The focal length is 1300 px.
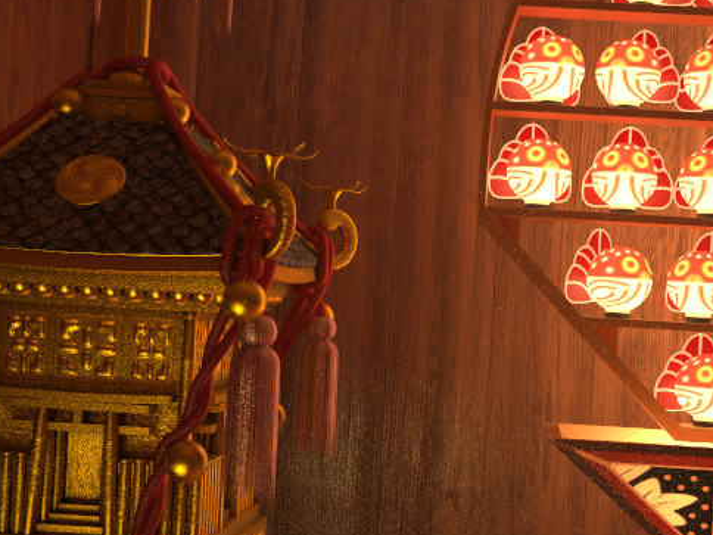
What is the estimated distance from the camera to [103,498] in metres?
1.73

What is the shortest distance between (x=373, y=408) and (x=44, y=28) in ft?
4.53

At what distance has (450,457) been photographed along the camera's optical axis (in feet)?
11.0

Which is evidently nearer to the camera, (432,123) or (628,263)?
(628,263)

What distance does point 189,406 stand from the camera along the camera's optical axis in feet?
5.43

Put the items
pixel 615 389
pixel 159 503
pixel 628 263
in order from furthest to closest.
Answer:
pixel 615 389 → pixel 628 263 → pixel 159 503

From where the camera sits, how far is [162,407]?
176 cm

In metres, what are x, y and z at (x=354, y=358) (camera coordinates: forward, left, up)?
(3.38, 0.00, -0.24)

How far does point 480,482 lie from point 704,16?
1325 millimetres

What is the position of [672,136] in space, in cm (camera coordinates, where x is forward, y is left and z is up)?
(329, -81, 34)

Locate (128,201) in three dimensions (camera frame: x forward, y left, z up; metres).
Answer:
(1.73, 0.29, 0.08)

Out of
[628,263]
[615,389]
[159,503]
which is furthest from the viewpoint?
[615,389]

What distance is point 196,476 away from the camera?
63.9 inches

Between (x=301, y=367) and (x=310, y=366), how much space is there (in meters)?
0.02

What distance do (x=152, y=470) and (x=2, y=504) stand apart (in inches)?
7.9

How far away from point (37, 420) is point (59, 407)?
3 cm

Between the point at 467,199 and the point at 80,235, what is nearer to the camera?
the point at 80,235

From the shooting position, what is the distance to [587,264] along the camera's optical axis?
110 inches

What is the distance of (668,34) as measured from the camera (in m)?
3.30

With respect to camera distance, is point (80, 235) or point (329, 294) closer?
point (80, 235)

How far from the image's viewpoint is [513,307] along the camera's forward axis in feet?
10.9

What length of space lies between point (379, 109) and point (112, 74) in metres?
1.55

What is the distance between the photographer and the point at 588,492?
10.8 ft
